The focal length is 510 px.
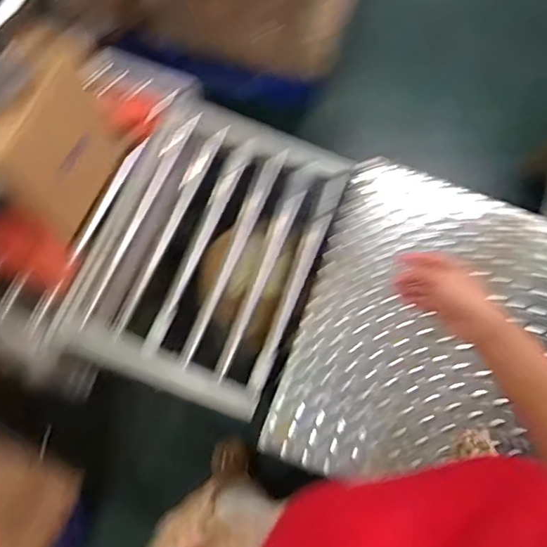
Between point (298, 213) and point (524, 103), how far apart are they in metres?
1.701

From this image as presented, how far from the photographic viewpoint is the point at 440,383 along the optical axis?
1.058 m

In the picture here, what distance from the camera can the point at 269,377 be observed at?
3.373 ft

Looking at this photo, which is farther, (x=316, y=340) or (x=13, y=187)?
(x=316, y=340)

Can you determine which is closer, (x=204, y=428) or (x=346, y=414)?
(x=346, y=414)

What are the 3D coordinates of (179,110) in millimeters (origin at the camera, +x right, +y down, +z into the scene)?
(-212, -368, 1127)

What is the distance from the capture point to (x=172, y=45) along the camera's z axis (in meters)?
1.580

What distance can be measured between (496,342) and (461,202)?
72.7 centimetres

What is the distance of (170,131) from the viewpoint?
1.127 meters

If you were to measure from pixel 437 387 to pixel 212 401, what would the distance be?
44.6cm

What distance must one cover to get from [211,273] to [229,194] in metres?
0.188

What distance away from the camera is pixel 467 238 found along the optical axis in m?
1.186

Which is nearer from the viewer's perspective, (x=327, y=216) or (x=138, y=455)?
(x=327, y=216)

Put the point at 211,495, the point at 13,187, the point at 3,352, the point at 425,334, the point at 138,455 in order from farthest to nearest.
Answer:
the point at 138,455 → the point at 425,334 → the point at 3,352 → the point at 13,187 → the point at 211,495

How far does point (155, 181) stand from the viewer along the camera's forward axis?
3.664 feet

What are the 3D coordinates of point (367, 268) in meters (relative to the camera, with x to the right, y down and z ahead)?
(0.200, -0.010, 1.119)

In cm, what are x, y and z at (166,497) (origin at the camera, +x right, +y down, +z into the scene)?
(-32.3, 67.2, 153.2)

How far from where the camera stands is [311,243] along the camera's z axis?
3.641ft

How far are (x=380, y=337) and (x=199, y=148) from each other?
1.882ft

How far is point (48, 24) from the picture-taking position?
76.8 centimetres

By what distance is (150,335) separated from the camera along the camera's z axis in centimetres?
102.2

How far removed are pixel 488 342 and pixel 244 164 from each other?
74.0 centimetres

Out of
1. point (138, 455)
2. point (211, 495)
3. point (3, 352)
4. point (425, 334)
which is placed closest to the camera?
point (211, 495)
